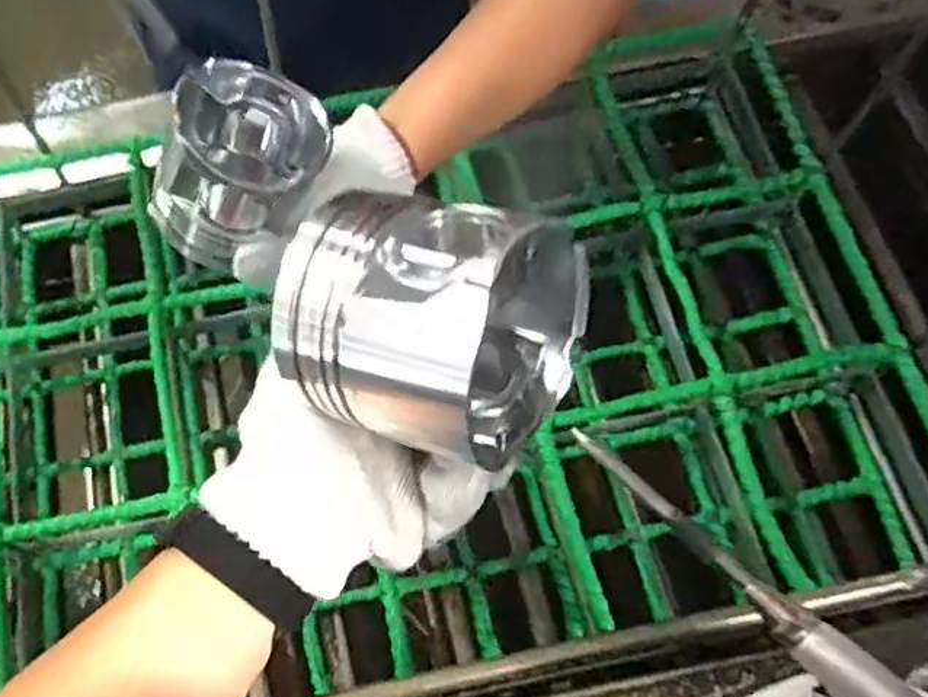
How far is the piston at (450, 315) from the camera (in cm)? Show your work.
Endpoints: (271, 326), (586, 326)
Real size ≈ 12.5 cm
Apparent size = 586 − 271 = 315 px
Focal length ≈ 820 px
Depth = focal length × real size / apparent size = 820 × 12.5 / 315 = 32.5 cm
